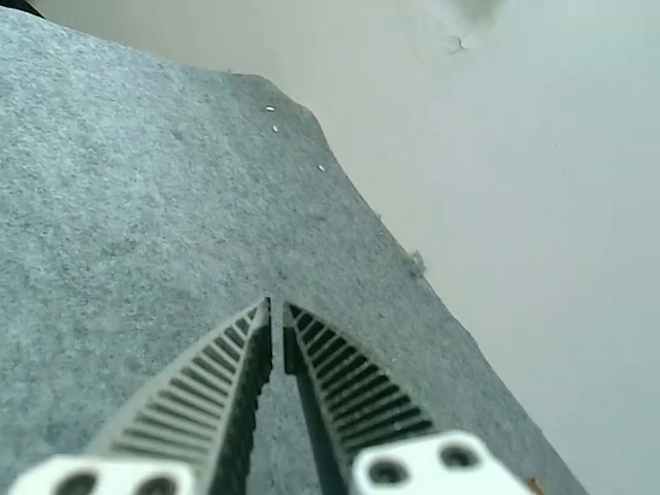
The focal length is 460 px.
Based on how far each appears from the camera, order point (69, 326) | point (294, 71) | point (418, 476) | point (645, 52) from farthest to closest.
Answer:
point (294, 71), point (645, 52), point (69, 326), point (418, 476)

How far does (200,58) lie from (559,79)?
23.01 inches

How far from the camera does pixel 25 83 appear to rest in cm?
27.2

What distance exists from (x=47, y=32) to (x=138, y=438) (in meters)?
0.33

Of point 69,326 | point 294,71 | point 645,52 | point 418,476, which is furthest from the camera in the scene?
point 294,71

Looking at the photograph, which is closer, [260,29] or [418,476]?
[418,476]

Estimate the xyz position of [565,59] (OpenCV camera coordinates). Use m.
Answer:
(0.267, -0.217, 0.524)

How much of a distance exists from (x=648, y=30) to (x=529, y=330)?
1.101 feet

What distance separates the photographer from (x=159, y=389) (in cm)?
9.4

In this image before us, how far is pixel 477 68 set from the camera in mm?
576

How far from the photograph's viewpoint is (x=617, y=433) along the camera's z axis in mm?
503

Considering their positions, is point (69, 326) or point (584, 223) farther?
point (584, 223)

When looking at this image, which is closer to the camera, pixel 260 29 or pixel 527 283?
pixel 527 283

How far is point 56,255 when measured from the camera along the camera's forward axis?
0.22 metres

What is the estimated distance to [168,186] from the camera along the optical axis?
29.8 cm

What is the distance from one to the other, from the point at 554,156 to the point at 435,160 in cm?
13.6

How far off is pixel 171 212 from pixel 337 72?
0.47 metres

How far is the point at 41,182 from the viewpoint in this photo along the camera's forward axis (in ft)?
0.79

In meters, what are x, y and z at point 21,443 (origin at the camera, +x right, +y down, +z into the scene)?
(-0.111, 0.069, 0.167)

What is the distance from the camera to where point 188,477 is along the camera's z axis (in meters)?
0.07

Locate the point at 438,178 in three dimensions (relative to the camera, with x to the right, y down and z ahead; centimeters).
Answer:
(14.1, -9.4, 59.2)

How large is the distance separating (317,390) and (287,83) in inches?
27.48

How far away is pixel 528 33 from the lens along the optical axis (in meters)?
0.54
